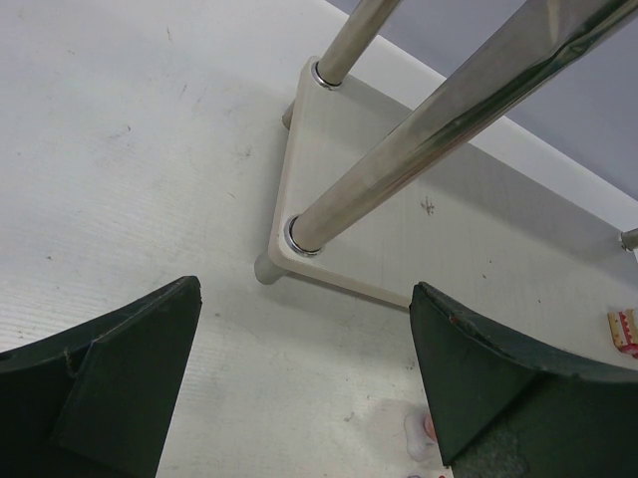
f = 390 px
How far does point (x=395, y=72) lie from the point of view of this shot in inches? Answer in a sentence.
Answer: From the lens, point (x=395, y=72) is about 19.7 inches away.
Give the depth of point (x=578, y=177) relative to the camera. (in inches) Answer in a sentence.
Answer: The picture puts point (x=578, y=177) at a depth of 26.2 inches.
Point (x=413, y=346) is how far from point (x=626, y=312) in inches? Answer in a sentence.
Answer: Between point (x=626, y=312) and point (x=413, y=346), the distance is 9.7 inches.
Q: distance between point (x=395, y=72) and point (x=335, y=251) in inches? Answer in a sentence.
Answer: Point (x=395, y=72) and point (x=335, y=251) sit about 13.3 inches from each other.
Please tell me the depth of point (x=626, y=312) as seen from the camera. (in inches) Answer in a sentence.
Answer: The camera depth at point (x=626, y=312) is 16.0 inches.
